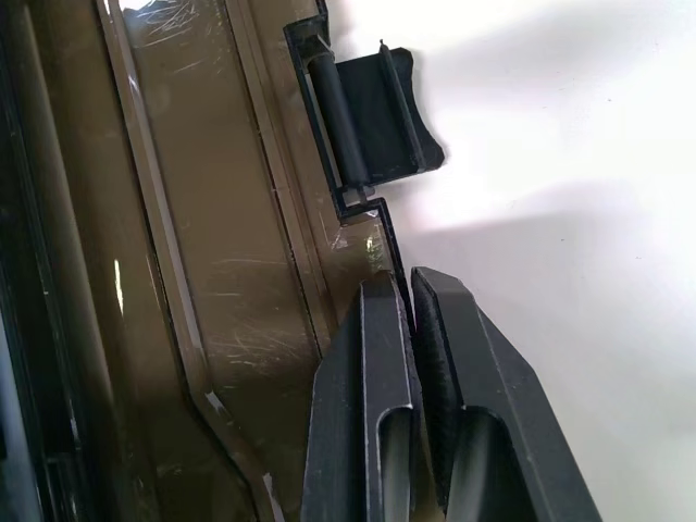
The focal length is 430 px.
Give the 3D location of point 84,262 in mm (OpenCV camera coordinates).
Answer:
(-54, 0, 90)

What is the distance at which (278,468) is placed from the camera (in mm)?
86

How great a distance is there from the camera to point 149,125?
0.319ft

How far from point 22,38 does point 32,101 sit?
0.054ft

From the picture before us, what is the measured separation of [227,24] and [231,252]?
0.055 meters

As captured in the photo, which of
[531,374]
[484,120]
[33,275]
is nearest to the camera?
[531,374]

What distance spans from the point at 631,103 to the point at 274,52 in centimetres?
9.1

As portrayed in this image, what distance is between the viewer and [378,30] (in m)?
0.116

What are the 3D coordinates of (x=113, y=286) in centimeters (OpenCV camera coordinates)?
(-4.8, 0.5, 9.0)

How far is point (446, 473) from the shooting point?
0.208 feet

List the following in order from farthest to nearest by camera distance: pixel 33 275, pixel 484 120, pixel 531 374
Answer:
1. pixel 484 120
2. pixel 33 275
3. pixel 531 374

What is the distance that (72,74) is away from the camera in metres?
0.098

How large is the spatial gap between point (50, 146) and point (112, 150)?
0.50 inches

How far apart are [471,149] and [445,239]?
0.025m

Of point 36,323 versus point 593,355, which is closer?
point 36,323

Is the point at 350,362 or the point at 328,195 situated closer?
the point at 350,362

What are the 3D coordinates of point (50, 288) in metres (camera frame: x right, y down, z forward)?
(-0.058, 0.006, 0.085)

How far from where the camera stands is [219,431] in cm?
8.7

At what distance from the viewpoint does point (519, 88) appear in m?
0.111

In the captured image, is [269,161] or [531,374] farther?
[269,161]

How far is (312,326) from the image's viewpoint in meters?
0.091

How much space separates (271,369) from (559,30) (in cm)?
11.3

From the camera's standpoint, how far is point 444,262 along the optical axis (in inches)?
4.22
